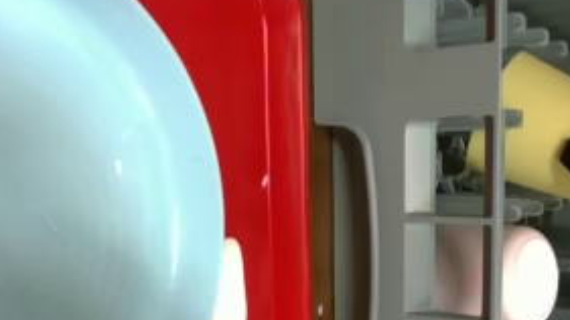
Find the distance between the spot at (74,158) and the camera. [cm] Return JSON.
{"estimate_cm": 23.1}
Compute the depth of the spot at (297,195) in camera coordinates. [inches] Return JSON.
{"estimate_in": 12.8}
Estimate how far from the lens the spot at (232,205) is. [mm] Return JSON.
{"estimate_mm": 301}
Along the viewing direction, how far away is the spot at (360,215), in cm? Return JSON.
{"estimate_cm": 35.5}
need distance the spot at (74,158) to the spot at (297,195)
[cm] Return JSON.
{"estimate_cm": 12.4}
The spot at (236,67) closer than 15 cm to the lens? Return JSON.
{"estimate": false}
